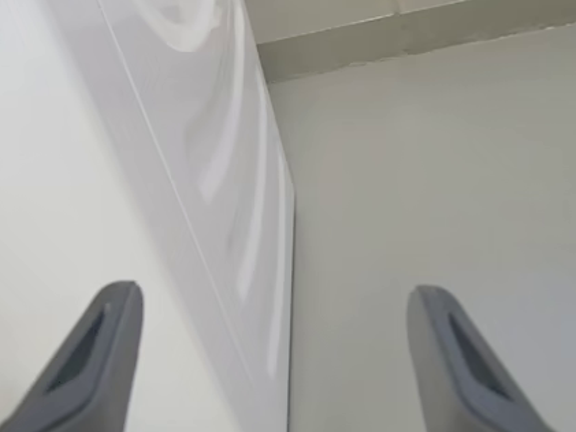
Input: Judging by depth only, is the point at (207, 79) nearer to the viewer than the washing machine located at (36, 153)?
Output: No.
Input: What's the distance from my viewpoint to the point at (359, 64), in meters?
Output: About 1.05 meters.
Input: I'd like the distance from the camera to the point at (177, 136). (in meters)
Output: About 0.39 meters.
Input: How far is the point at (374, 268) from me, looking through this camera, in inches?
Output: About 28 inches.
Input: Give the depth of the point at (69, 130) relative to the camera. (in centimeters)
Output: About 29 centimeters.
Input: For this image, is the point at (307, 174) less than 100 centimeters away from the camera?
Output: Yes.
